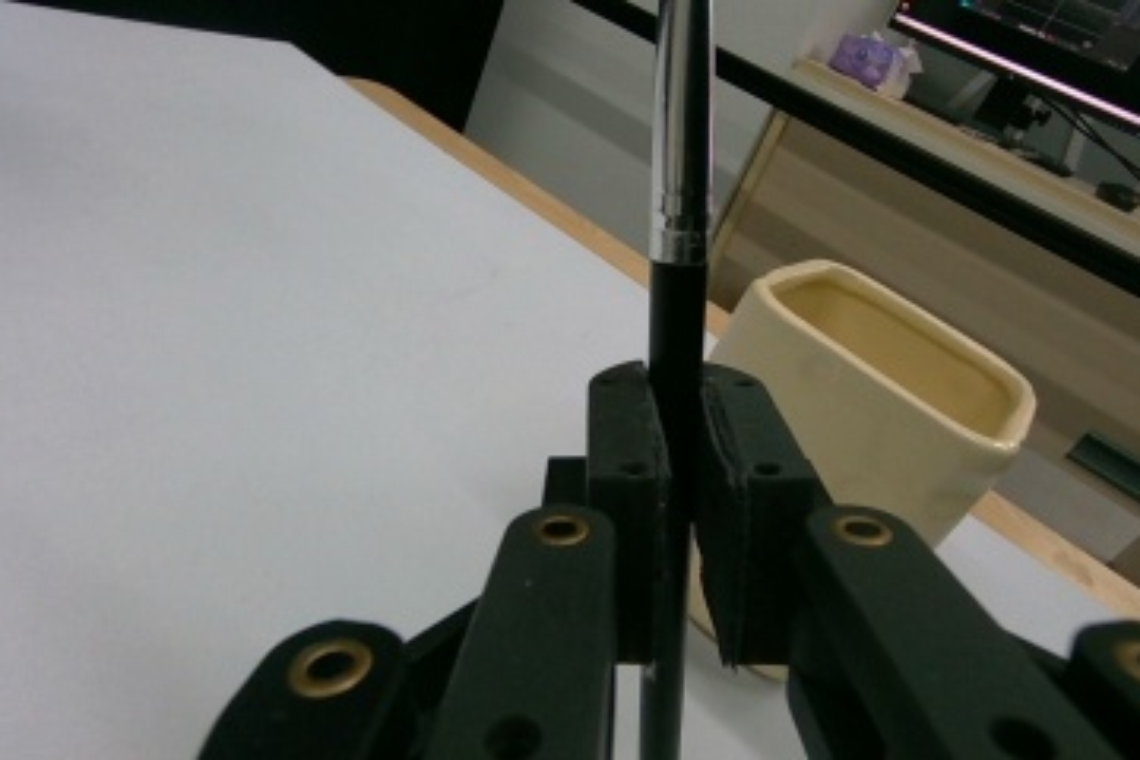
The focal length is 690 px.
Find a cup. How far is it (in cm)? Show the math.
Pixel: (875, 394)
Endpoints: (735, 314), (995, 476)
Size in pixels = √((995 − 735)² + (476 − 314)²) = 306 px
Physical size ≈ 7.7 cm
Depth = focal length × physical size ÷ size in pixels = 690 × 7.7 ÷ 306 = 17.4 cm
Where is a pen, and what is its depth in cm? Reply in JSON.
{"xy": [679, 191], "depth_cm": 7.8}
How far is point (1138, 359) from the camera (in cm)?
114.4
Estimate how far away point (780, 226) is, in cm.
144.6
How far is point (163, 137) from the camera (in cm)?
36.9
